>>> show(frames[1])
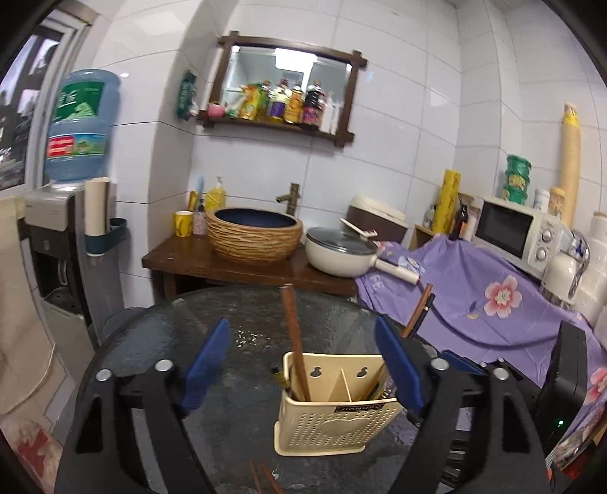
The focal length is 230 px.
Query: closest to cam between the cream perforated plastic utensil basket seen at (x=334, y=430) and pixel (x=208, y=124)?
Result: The cream perforated plastic utensil basket seen at (x=334, y=430)
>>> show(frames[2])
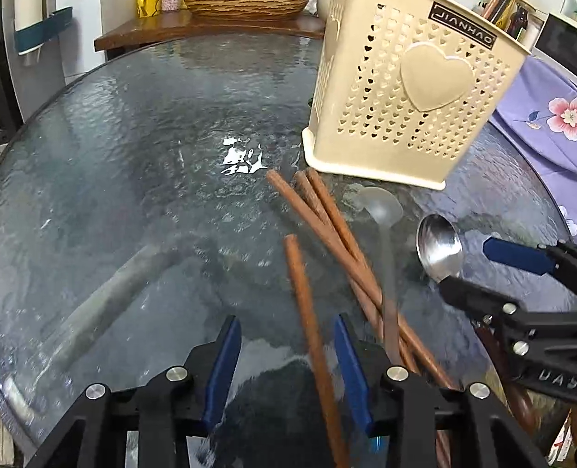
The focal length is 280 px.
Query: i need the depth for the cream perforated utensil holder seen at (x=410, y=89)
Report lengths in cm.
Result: 15.5 cm
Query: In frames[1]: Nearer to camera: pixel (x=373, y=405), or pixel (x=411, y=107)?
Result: Pixel (x=373, y=405)
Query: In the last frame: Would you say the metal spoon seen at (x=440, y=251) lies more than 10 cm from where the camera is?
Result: Yep
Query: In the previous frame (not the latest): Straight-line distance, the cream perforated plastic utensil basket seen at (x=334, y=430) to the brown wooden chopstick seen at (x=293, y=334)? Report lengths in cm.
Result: 12.5 cm
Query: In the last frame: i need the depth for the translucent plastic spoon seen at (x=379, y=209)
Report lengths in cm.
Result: 20.3 cm
